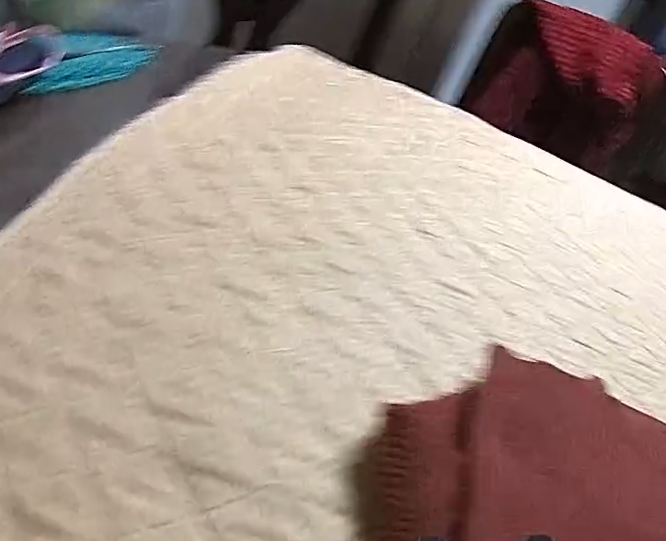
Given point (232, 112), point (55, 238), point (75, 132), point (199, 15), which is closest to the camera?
point (55, 238)

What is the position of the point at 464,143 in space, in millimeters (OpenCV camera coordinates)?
(123, -129, 547)

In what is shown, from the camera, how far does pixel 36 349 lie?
0.205 m

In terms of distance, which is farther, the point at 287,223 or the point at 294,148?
the point at 294,148

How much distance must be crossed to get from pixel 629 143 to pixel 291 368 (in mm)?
1017

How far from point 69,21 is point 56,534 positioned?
608 mm

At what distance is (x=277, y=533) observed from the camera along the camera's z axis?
0.167 metres

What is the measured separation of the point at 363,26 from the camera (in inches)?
30.03

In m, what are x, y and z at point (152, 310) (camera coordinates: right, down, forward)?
(-0.079, 0.014, 0.239)

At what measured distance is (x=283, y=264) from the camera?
0.291m

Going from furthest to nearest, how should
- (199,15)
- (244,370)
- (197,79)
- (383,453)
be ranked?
1. (199,15)
2. (197,79)
3. (244,370)
4. (383,453)

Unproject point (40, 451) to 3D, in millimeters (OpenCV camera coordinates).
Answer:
(-104, 53, 170)

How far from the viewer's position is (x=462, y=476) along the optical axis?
7.02 inches

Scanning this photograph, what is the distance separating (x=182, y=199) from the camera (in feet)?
1.054

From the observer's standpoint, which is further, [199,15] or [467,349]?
[199,15]

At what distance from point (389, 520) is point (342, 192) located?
0.808 ft

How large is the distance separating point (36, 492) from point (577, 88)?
40.41 inches

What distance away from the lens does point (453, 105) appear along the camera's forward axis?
1121mm

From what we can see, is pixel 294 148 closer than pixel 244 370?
No

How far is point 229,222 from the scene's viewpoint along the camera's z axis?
31.3 centimetres

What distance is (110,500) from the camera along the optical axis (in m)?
0.163

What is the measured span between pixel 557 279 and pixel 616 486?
0.643ft

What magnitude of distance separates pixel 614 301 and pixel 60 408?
350 mm
